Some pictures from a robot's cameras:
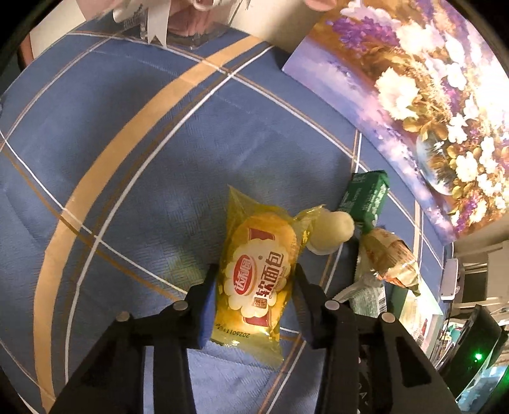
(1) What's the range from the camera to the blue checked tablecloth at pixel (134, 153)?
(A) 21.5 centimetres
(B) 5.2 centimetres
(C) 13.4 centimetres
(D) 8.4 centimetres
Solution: C
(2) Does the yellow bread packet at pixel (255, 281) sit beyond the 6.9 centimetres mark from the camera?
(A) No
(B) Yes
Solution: B
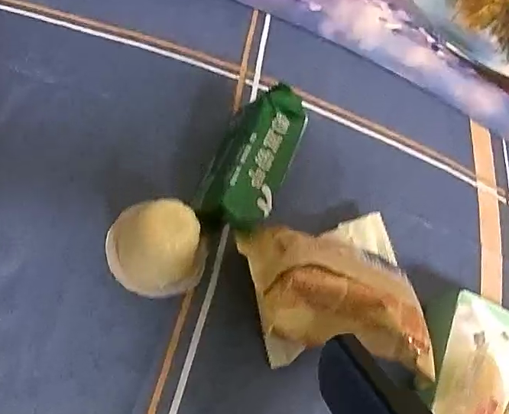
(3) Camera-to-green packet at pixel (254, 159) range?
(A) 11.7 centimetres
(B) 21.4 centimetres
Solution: B
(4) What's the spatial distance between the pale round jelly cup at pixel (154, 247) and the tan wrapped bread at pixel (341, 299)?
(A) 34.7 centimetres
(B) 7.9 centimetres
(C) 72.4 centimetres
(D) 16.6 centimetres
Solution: B
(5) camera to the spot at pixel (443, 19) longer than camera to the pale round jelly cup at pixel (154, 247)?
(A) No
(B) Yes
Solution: B
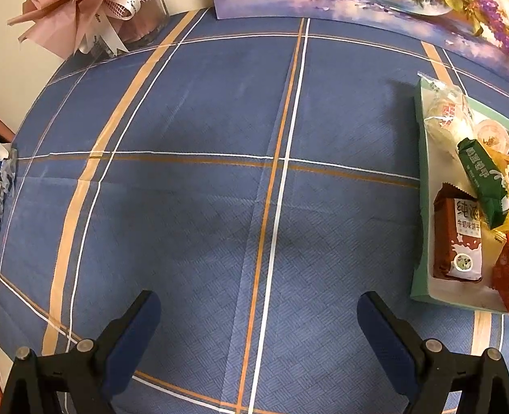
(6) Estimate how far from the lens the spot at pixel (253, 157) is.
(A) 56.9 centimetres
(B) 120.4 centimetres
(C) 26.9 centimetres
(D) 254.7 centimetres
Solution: C
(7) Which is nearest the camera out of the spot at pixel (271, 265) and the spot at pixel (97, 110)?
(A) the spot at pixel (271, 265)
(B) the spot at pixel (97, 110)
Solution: A
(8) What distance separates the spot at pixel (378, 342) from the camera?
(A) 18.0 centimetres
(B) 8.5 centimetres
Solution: B
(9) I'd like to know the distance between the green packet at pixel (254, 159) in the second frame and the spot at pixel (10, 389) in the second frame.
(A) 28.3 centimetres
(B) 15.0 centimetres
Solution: B
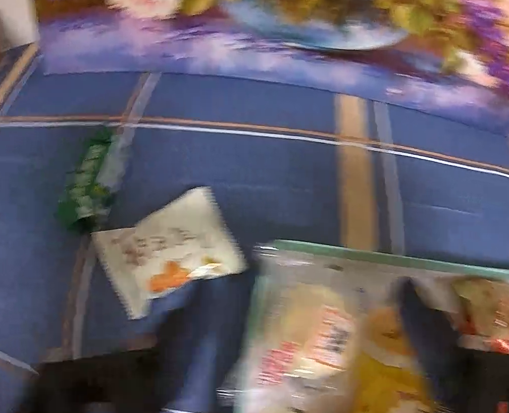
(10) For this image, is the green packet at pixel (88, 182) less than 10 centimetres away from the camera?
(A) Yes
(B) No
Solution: B
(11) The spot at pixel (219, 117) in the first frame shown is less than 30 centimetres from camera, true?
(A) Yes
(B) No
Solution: A
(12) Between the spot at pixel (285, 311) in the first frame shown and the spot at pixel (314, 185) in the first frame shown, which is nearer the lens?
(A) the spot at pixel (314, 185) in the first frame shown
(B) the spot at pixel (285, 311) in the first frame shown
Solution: B
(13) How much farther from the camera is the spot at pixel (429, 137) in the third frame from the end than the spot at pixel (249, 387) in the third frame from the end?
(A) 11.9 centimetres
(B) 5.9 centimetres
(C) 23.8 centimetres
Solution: A
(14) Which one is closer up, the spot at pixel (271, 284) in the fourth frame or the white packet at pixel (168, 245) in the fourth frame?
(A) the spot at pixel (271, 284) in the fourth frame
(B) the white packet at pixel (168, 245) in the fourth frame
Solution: A
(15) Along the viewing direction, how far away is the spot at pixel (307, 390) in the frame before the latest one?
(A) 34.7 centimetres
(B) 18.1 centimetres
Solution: B
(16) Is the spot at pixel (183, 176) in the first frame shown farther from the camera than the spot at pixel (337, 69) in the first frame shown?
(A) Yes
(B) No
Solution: B
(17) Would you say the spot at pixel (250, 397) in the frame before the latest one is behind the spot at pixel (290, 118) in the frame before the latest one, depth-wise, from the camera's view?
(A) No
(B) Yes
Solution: A
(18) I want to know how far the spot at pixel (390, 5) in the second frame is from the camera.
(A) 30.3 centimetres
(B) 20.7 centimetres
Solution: A
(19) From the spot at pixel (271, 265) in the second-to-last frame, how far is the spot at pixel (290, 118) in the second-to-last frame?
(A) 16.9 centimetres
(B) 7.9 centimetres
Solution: A
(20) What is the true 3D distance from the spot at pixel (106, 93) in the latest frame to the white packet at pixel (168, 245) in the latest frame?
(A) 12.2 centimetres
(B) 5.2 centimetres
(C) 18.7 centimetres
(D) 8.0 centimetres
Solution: C
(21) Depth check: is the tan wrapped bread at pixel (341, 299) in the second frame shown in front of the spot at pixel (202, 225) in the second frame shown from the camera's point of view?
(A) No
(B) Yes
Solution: B
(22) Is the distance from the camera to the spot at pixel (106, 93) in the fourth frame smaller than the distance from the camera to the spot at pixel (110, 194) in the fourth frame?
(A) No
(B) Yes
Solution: A
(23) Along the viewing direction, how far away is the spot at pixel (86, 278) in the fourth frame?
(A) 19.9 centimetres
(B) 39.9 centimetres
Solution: A
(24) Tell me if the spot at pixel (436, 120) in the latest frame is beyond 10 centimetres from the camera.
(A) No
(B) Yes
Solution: B
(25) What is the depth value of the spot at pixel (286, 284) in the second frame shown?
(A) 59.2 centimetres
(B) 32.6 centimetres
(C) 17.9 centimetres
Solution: C
